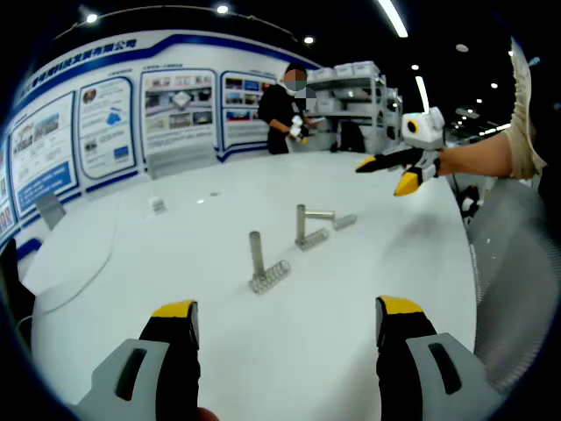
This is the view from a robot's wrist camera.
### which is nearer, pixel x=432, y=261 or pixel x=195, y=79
pixel x=432, y=261

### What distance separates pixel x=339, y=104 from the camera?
2.35 m

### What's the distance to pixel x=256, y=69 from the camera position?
2.02 m

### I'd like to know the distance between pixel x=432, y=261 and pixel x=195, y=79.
2.46 m

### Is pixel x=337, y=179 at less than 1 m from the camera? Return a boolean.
true

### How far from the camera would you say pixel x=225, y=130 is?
2.08 m

